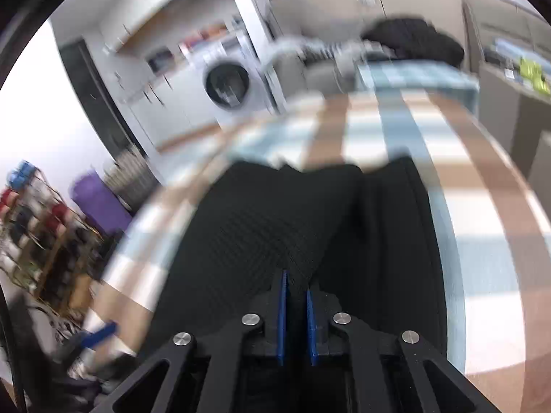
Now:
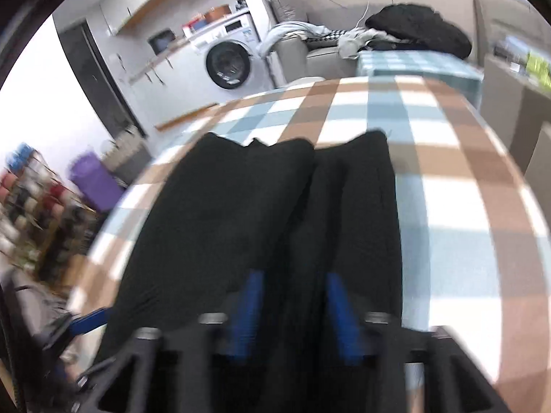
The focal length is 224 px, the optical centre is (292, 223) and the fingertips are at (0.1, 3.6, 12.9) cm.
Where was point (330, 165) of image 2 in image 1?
[373, 188]
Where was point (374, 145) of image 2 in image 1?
[410, 170]
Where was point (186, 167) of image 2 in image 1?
[216, 190]
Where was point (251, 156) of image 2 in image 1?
[287, 180]
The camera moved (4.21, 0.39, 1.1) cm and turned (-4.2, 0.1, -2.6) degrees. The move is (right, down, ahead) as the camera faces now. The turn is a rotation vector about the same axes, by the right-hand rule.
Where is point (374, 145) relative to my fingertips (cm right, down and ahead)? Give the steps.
Match in image 1: (410, 170)
Lens distortion: too large to triangulate
Depth by eye ≈ 21.9 cm
Right of the camera ≈ 8.8 cm
Down from the camera ≈ -8.4 cm
Offset = (right, down, depth) − fingertips = (8.8, -8.4, 21.9) − (0.1, 3.6, 12.9) = (8.7, -12.0, 9.0) cm
Between the fingers? no
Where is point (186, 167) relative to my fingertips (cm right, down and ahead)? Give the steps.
Match in image 1: (216, 190)
Lens distortion: too large to triangulate
Depth by eye ≈ 24.0 cm
Right of the camera ≈ -12.7 cm
Down from the camera ≈ -6.7 cm
Offset = (right, down, depth) − fingertips = (-12.7, -6.7, 24.0) − (0.1, 3.6, 12.9) = (-12.8, -10.3, 11.1) cm
Between the fingers? no
